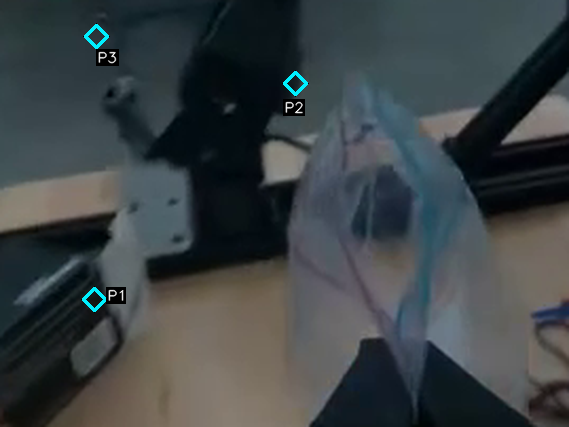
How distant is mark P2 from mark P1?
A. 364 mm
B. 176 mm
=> B
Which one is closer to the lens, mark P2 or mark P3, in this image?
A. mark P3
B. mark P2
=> B
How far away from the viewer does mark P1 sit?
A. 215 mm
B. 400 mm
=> B
